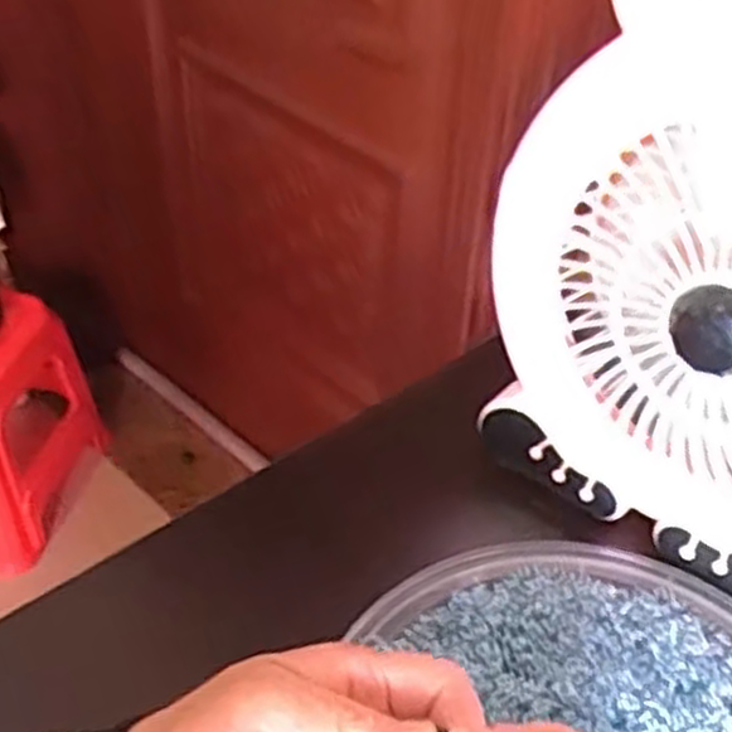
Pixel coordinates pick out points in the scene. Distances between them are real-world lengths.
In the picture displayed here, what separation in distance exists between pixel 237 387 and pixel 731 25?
4.094ft

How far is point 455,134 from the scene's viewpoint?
3.023ft

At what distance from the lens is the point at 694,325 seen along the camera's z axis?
415mm

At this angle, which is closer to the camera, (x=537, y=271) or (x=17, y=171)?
(x=537, y=271)

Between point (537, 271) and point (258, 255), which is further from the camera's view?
point (258, 255)

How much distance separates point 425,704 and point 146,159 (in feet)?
4.29

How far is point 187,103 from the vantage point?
4.200 ft

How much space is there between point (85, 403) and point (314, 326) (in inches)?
15.05

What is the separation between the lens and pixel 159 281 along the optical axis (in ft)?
5.25

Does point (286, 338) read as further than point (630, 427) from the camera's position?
Yes

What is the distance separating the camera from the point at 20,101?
1.45 metres

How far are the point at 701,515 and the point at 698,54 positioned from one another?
0.696 ft

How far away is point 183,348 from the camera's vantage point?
5.390 feet

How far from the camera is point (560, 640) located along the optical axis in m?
0.42

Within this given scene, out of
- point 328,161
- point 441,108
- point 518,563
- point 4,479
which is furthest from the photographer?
point 4,479

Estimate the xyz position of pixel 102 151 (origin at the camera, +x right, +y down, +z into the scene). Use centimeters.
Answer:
(-38.6, -31.4, 151.6)

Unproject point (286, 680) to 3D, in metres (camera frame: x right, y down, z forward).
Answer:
(-0.025, 0.100, 0.305)

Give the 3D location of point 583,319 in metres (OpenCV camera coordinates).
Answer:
(0.110, -0.023, 0.482)

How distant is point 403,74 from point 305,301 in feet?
1.52

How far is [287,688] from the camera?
302 mm

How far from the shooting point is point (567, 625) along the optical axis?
1.392 ft

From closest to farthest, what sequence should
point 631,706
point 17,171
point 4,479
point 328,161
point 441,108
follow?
1. point 631,706
2. point 441,108
3. point 328,161
4. point 4,479
5. point 17,171

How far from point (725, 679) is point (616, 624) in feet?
0.17
